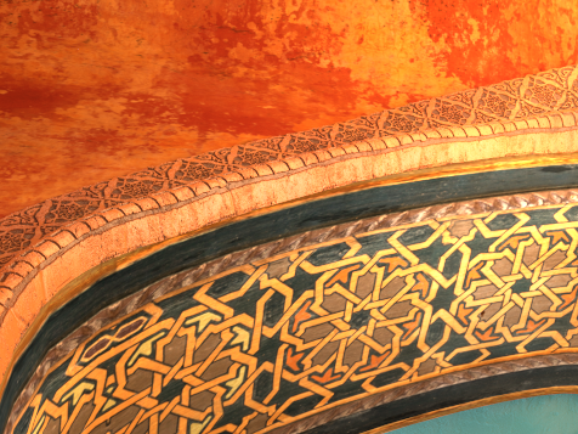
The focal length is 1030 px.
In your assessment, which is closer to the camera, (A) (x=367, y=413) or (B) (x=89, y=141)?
(B) (x=89, y=141)

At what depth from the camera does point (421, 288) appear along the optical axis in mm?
3539

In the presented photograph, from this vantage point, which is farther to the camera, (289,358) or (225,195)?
(289,358)

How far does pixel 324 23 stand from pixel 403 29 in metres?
0.28

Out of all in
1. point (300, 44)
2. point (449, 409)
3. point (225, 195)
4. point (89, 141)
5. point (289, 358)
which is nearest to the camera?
point (225, 195)

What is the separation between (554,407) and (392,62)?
1.68 meters

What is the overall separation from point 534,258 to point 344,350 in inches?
30.9

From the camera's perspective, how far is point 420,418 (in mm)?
3908

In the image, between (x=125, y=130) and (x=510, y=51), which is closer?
(x=125, y=130)

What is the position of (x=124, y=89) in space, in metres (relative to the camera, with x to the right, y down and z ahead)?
(-0.50, -0.40, 3.40)

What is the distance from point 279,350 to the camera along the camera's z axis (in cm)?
332

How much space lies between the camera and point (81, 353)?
8.79 ft

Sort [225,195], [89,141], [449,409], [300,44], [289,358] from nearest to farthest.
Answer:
[225,195]
[89,141]
[289,358]
[300,44]
[449,409]

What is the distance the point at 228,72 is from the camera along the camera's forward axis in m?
3.55

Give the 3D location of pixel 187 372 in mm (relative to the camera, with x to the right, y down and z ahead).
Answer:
(-268, 447, 3091)

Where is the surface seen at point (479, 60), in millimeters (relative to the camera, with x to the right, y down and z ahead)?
(677, -568, 3693)

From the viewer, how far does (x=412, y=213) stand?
333 centimetres

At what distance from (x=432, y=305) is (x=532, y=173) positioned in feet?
1.90

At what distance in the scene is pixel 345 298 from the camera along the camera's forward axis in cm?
338

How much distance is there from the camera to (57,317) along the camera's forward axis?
2.53 meters

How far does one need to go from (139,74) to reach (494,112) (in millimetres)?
1164

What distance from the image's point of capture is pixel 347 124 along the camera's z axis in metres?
3.35

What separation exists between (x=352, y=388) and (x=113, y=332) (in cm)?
113
